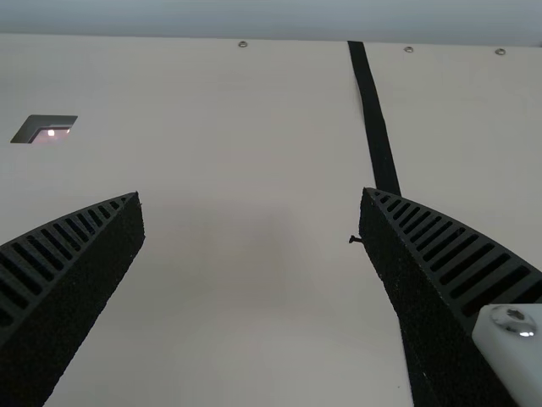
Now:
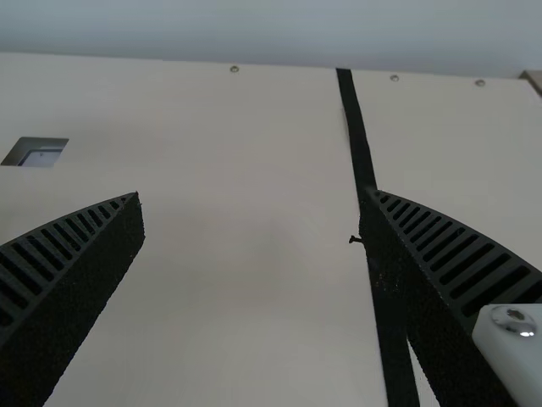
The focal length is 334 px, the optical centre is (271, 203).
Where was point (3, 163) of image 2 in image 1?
[13, 140]
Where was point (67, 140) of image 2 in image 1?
[76, 117]
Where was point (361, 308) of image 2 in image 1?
[377, 279]
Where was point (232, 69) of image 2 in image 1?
[240, 45]
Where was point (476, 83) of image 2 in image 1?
[496, 52]
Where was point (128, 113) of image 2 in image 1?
[136, 90]
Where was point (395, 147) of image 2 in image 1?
[410, 119]
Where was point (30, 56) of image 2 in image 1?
[37, 36]
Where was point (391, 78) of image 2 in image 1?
[405, 50]
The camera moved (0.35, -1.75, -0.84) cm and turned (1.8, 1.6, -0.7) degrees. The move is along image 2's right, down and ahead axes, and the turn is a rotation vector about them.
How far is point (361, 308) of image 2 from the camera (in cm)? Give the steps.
Match in image 1: (377, 279)
Lens distortion: small
With the camera's turn undone = (377, 279) rotated by (-1.8, -1.6, 0.7) degrees = (367, 291)
Parallax in y = 291 − 308 = -17 px
Pixels from centre = 291 − 203 = 88 px
Depth = (focal length × move down − pixels from centre × move ahead) ÷ parallax = (334 × (-1.75) − 88 × (-0.84)) ÷ (-17) = (-584.5 − (-73.92)) ÷ (-17) = -510.58 ÷ (-17) = 30.0 cm
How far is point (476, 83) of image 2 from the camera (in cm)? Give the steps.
Match in image 1: (496, 52)
Lens distortion: small
With the camera's turn undone = (496, 52) rotated by (-1.8, -1.6, 0.7) degrees = (482, 70)
Parallax in y = 70 − 83 = -13 px
Pixels from centre = 70 − 203 = -133 px
Depth = (focal length × move down − pixels from centre × move ahead) ÷ parallax = (334 × (-1.75) − (-133) × (-0.84)) ÷ (-13) = (-584.5 − 111.72) ÷ (-13) = -696.22 ÷ (-13) = 53.6 cm
